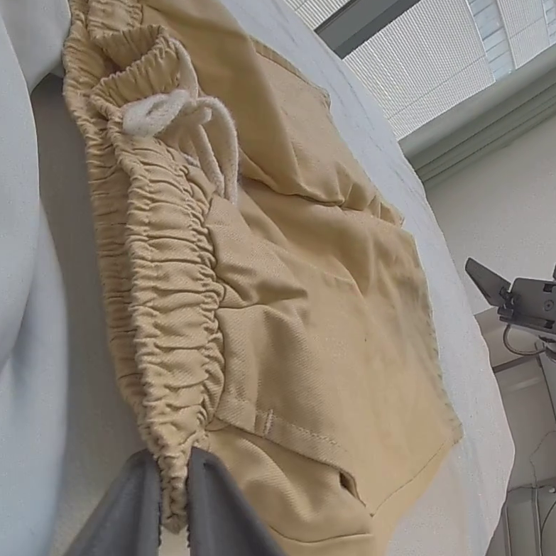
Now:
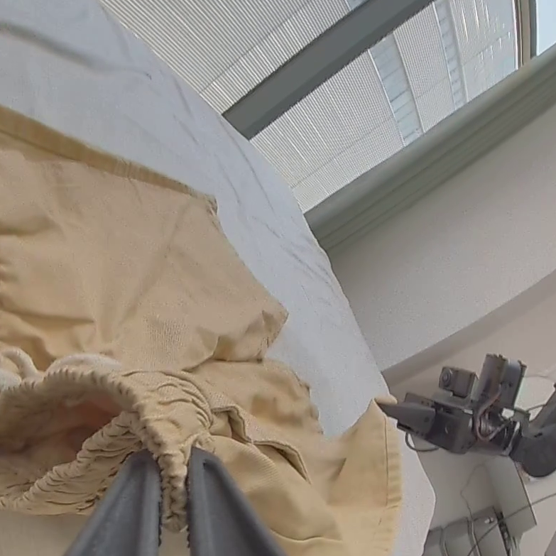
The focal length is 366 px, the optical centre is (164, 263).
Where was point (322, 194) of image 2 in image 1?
[413, 126]
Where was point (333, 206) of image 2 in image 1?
[425, 138]
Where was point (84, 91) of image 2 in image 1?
out of view
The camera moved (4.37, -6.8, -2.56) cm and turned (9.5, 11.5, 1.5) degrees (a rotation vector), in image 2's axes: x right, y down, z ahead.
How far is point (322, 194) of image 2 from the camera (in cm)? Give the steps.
Same point in image 1: (413, 126)
Lens distortion: too large to triangulate
Estimated depth ≈ 178.1 cm
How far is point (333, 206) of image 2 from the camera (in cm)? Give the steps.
Same point in image 1: (425, 138)
Lens distortion: too large to triangulate
Estimated depth ≈ 169.8 cm
